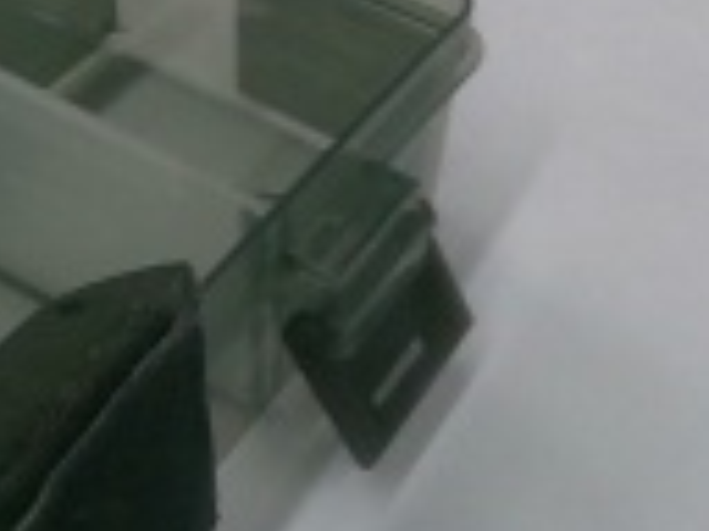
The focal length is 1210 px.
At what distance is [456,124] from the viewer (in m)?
0.21

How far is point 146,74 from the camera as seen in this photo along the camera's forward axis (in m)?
0.21

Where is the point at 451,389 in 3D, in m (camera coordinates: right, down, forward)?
(0.014, 0.018, 0.172)

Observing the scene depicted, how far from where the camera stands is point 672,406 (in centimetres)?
17.2

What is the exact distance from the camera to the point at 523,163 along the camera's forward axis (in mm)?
201

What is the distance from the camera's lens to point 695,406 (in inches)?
6.76

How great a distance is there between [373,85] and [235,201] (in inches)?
1.99

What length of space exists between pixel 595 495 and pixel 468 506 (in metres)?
0.02

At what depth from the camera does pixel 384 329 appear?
0.507ft

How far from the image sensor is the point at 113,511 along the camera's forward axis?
3.19 inches

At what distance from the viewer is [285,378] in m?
0.16

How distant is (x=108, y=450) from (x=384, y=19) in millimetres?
103

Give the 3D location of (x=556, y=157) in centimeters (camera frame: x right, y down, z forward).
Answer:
(3.5, -1.8, 20.3)

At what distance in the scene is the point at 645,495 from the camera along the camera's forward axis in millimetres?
162

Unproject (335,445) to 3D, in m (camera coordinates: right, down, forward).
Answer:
(-0.002, 0.024, 0.164)

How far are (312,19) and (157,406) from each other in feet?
0.34
